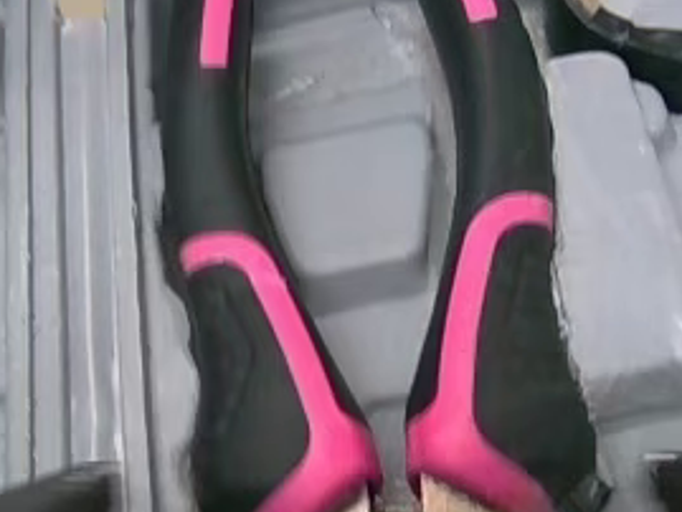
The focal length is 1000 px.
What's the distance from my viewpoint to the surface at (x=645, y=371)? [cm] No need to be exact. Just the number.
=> 13
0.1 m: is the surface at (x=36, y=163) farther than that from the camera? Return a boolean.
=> True
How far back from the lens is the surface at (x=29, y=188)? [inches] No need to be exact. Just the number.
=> 6
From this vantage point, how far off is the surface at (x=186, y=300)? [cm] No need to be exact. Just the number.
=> 14
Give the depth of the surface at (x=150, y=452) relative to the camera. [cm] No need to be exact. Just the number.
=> 13
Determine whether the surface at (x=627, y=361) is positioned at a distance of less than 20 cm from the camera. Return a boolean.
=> True
